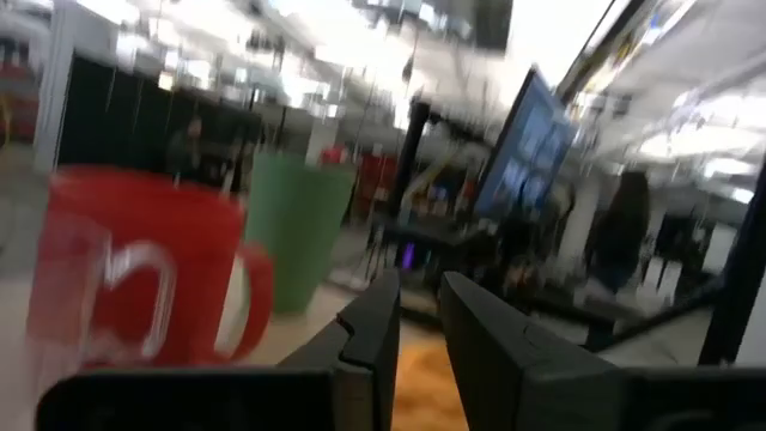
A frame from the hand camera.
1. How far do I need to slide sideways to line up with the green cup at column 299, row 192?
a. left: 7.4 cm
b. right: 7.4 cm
a. left: 7.4 cm
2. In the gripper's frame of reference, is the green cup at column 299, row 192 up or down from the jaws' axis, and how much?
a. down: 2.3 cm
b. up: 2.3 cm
a. down: 2.3 cm
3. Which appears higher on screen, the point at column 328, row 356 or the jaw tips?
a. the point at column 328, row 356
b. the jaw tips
b. the jaw tips
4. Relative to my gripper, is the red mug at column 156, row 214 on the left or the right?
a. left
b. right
a. left
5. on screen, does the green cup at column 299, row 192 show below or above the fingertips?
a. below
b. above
b. above
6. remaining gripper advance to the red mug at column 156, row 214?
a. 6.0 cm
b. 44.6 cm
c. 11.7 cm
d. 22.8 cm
a. 6.0 cm
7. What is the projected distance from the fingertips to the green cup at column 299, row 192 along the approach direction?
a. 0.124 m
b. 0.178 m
b. 0.178 m
